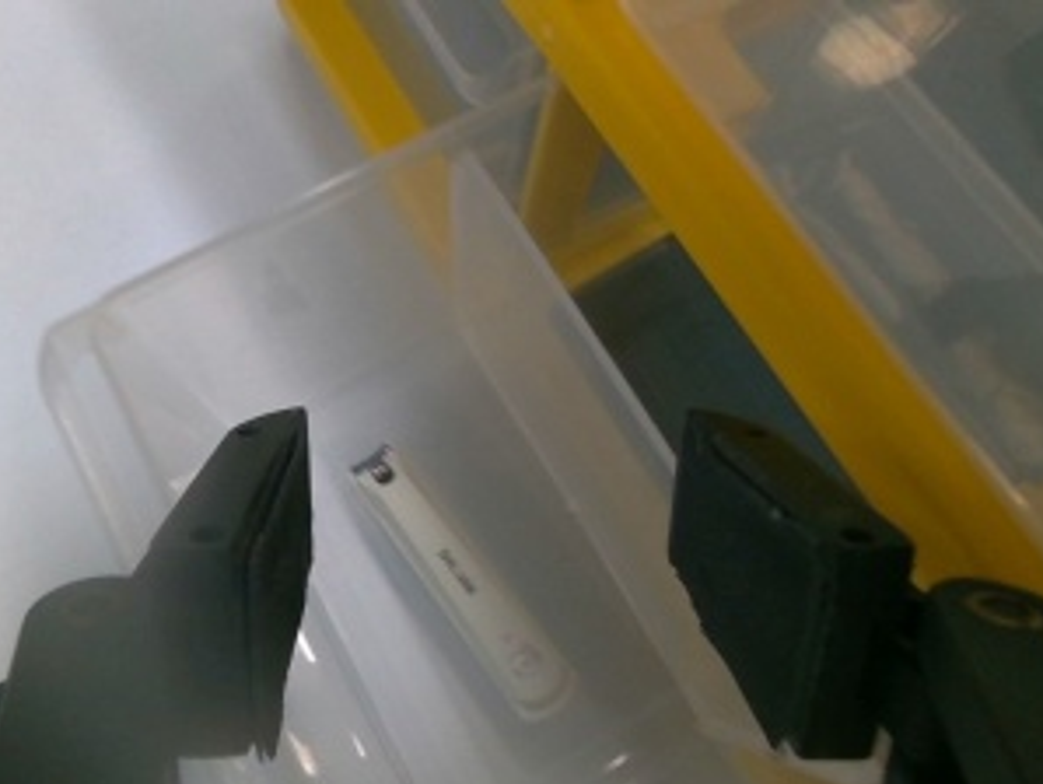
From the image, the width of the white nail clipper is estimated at 1.2 cm.
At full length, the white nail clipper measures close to 6.9 cm.
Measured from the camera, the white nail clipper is 16.7 cm away.
